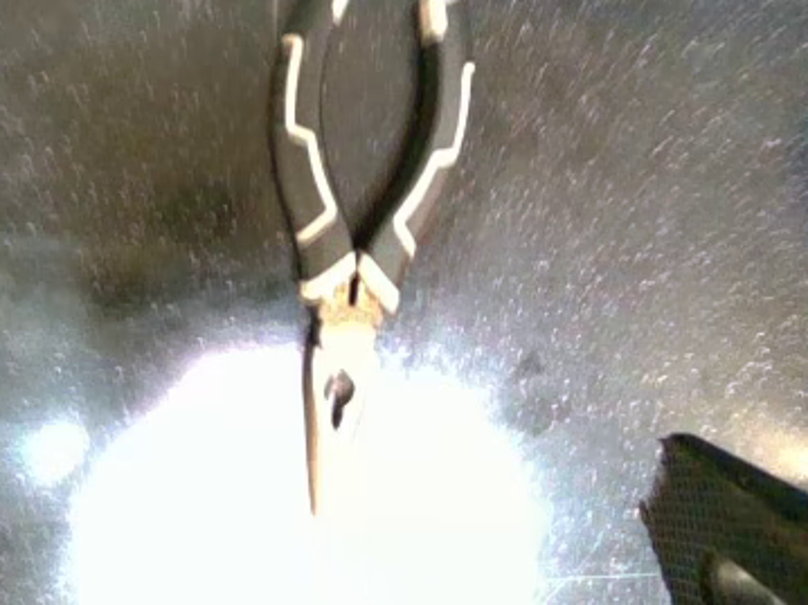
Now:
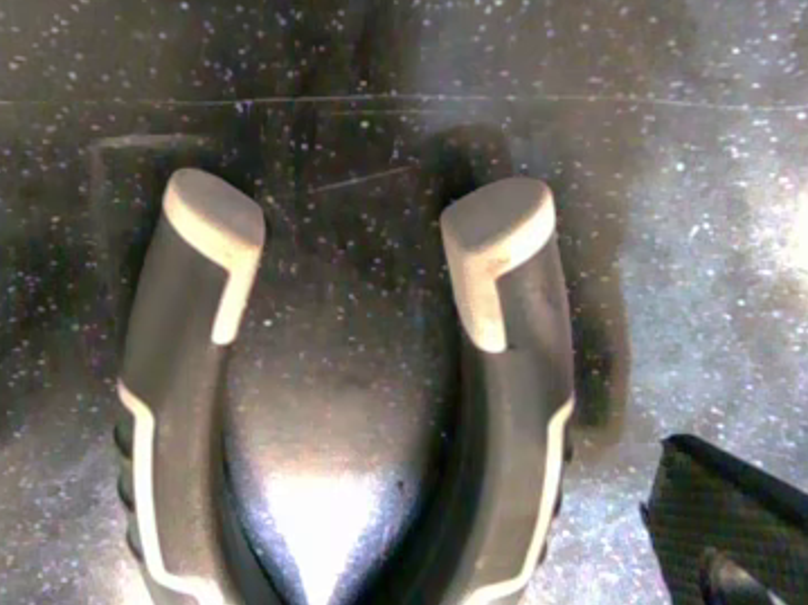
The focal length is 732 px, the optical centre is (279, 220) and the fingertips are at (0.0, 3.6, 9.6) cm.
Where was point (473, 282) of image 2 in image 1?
[433, 0]
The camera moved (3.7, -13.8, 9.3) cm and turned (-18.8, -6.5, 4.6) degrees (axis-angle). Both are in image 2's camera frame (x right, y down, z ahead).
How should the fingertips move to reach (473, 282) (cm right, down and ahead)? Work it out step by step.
Match in image 1: (433, 0)
Lens distortion: small
With the camera's turn undone = (433, 0) rotated by (18.8, 6.5, -4.6) degrees = (527, -336)
Shift in y = -336 - 282 = -618 px
Pixels from centre = -336 - 220 = -556 px
Depth = (focal length * move down - pixels from centre * move ahead) / shift = (732 * (-13.8) - (-556) * 9.3) / (-618) = (-10101.6 - (-5170.8)) / (-618) = -4930.8 / (-618) = 8.0 cm
Right of the camera = (x - centre x) * depth / focal length = (473 - 279) * 8.0 / 732 = 2.1 cm
Down from the camera = (y - centre y) * depth / focal length = (282 - 220) * 8.0 / 732 = 0.7 cm
Offset = (right, down, depth) - fingertips = (2.1, 0.7, 8.0) - (0.0, 3.6, 9.6) = (2.1, -2.9, -1.6) cm
Is that point where the fingertips would close? no
